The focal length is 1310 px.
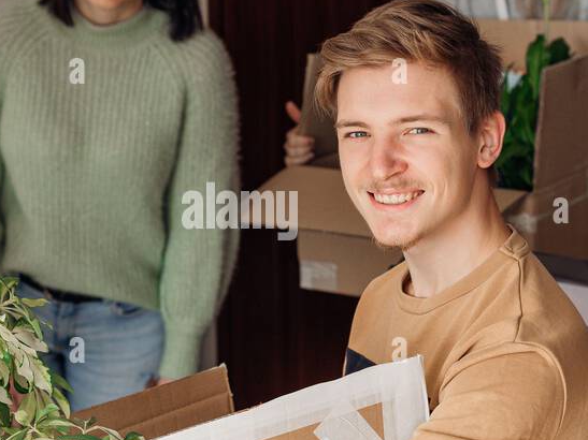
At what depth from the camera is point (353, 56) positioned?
1.39m

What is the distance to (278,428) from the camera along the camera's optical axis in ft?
3.75

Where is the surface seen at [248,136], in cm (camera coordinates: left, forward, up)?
(11, 326, 21)

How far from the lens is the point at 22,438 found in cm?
122

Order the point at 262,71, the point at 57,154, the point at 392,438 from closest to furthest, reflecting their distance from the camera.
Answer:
the point at 392,438 < the point at 57,154 < the point at 262,71

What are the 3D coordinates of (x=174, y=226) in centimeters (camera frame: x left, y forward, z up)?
(22, 241, -1)

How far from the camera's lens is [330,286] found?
2586 millimetres

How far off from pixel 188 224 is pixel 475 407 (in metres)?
1.24

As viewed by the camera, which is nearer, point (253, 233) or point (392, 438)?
point (392, 438)

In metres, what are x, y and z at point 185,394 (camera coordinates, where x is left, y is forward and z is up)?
(0.12, 1.39, -0.19)

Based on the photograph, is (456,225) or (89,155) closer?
(456,225)

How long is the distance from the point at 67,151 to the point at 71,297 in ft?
0.90

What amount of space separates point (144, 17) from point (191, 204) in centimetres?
35

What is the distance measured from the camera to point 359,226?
2461 millimetres

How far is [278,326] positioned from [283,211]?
2.83 ft

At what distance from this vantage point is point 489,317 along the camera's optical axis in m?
1.32

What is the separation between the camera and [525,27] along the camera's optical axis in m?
2.65

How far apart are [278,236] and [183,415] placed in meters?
1.88

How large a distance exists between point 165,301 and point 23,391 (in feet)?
3.50

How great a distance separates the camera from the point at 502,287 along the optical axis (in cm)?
135

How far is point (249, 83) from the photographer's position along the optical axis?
3231 mm

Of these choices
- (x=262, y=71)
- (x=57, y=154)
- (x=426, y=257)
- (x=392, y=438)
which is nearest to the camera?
(x=392, y=438)
